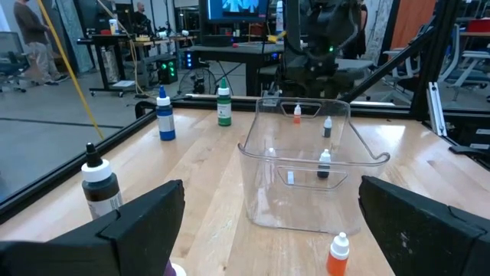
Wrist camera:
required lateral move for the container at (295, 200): right
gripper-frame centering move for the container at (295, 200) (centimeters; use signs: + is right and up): 4.3, -10.2
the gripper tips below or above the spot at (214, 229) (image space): above
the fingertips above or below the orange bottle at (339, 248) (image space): above
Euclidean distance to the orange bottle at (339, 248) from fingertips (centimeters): 16.8
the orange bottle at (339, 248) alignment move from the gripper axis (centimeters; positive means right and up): 7.7, -12.0
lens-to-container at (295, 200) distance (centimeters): 27.6
